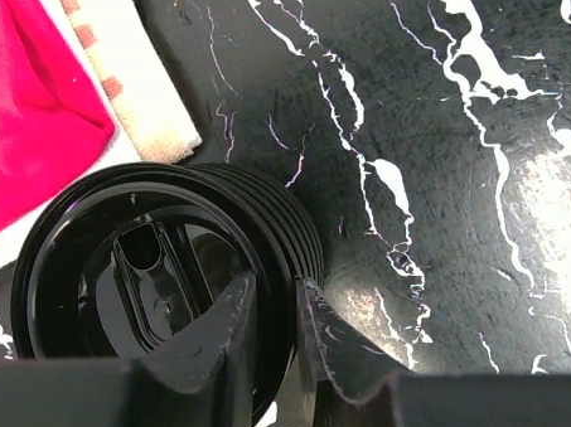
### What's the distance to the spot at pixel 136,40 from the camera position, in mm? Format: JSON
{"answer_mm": 223}

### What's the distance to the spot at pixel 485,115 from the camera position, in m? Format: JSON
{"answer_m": 0.200}

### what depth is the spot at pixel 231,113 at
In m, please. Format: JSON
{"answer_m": 0.229}

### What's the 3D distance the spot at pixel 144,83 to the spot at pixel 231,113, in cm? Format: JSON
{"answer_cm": 4.1}

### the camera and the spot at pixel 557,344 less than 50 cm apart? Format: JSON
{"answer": true}

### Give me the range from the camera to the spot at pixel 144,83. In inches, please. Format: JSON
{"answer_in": 8.8}

